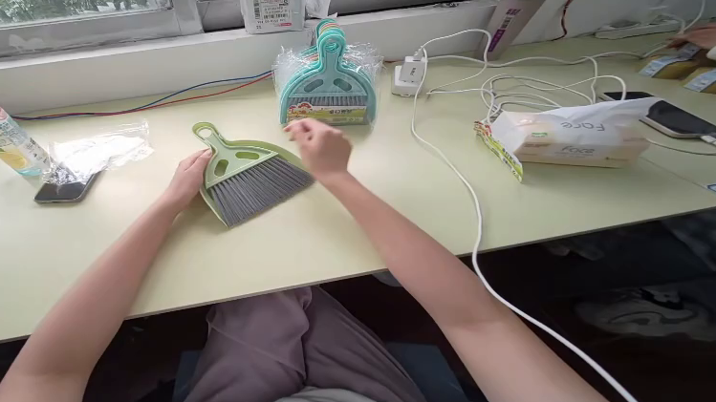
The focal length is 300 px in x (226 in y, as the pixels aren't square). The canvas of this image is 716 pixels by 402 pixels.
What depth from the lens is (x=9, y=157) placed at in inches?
12.22

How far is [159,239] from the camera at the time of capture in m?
0.321

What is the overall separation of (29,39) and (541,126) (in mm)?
938

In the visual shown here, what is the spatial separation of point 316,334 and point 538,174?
1.428ft

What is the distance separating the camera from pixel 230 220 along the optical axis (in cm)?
38.0

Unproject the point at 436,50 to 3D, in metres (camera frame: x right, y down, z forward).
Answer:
(0.184, -0.467, 0.750)

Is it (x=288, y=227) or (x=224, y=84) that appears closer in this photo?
(x=288, y=227)

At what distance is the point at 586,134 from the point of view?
1.730ft

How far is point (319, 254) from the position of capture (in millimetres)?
410

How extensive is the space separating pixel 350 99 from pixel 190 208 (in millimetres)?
363

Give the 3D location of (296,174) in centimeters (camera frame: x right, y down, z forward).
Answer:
(-8.7, -5.0, 45.3)

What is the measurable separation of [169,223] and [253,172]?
0.488 ft

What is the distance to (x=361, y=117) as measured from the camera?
56.2cm

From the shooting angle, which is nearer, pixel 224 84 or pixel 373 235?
pixel 373 235

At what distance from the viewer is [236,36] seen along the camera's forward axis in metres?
0.535

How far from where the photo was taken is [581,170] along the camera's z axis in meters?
0.564

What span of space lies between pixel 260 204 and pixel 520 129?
1.306 feet

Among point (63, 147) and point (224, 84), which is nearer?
point (63, 147)

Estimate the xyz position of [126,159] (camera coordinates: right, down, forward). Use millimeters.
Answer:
(-367, -81, 404)

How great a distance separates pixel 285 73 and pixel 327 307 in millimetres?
511

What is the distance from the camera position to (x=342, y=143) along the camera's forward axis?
403mm
